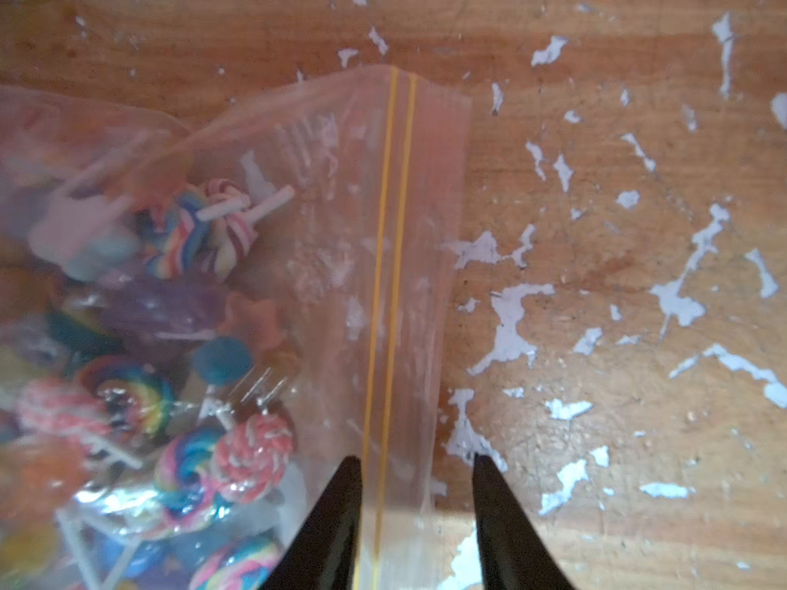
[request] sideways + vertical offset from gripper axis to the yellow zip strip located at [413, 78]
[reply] right 1 mm / up 95 mm
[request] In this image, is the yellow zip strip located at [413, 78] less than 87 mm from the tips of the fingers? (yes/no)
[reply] no
